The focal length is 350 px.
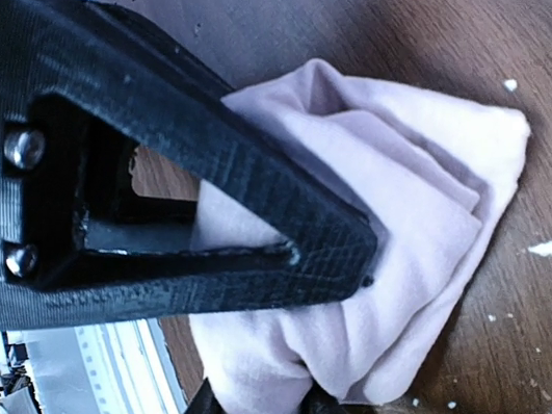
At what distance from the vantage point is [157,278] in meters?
0.06

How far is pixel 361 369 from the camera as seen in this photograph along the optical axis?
2.92 inches

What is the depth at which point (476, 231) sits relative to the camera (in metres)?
0.07

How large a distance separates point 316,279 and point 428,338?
33 millimetres

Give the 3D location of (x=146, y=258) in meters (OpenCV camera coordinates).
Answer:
(-0.026, 0.010, 0.068)

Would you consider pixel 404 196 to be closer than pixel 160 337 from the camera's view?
Yes

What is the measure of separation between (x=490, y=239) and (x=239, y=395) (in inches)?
2.58

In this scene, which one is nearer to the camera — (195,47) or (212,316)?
(212,316)

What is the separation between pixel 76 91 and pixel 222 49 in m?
0.09

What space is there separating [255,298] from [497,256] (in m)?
0.05

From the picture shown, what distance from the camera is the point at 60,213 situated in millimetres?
62

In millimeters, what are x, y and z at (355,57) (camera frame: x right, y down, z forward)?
(22, -41, 89)

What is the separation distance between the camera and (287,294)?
6.6 centimetres

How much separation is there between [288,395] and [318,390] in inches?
0.39

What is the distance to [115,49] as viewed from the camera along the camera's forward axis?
0.05m

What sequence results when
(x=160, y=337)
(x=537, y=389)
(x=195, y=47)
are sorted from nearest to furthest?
(x=537, y=389)
(x=195, y=47)
(x=160, y=337)

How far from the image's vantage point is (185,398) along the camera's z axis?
0.487 feet

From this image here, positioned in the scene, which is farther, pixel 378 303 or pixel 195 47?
pixel 195 47

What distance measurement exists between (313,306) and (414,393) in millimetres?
41

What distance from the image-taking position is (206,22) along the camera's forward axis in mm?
132

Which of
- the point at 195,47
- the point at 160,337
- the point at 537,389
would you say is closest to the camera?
the point at 537,389

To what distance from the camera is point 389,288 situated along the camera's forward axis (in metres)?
0.07

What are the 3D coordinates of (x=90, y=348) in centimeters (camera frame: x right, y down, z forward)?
(-13.5, 10.5, 22.1)
